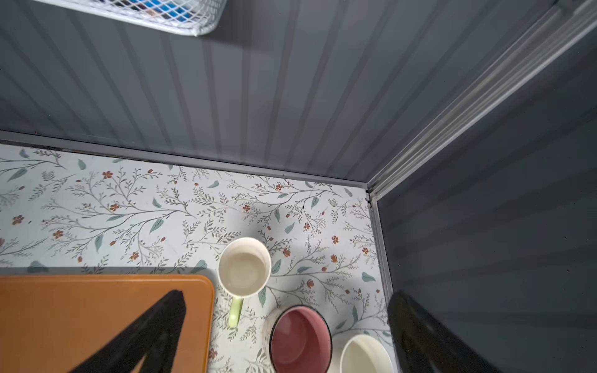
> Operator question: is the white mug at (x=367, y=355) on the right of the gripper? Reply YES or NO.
YES
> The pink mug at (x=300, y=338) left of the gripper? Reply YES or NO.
NO
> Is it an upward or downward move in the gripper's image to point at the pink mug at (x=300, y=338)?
Down
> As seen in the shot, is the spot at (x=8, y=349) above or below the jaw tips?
Below
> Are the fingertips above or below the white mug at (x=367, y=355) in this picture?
Above
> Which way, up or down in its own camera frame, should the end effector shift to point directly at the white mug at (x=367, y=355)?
Down
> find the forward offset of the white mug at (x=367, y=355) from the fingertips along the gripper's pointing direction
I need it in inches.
5.2 inches
